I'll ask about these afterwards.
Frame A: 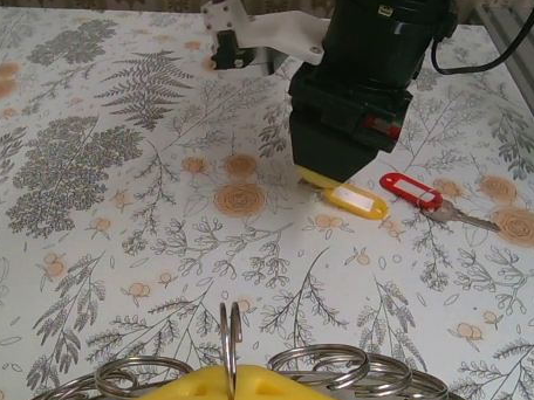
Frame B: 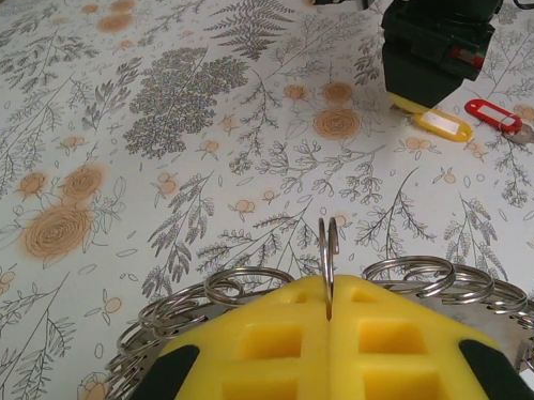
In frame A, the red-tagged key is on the right.
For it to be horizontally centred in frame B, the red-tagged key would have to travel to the left.
